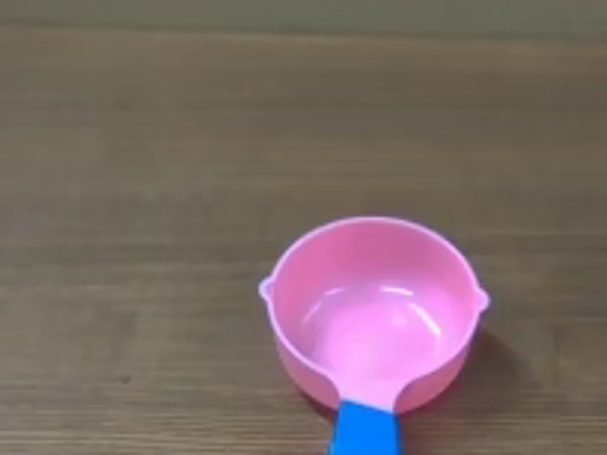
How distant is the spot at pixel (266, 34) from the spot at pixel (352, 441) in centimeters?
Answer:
Approx. 36.8 cm
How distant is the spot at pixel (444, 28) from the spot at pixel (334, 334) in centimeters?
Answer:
Approx. 31.1 cm
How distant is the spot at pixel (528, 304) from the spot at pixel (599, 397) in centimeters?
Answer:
Approx. 5.5 cm
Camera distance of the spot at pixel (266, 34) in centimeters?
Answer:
Approx. 61.2 cm
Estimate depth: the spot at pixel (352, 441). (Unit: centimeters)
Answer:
Approx. 29.8 cm
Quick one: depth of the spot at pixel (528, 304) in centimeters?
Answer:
Approx. 38.7 cm
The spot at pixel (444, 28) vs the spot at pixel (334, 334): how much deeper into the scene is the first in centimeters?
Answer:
Approx. 24.9 cm
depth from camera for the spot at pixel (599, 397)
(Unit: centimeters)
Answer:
Approx. 34.3 cm
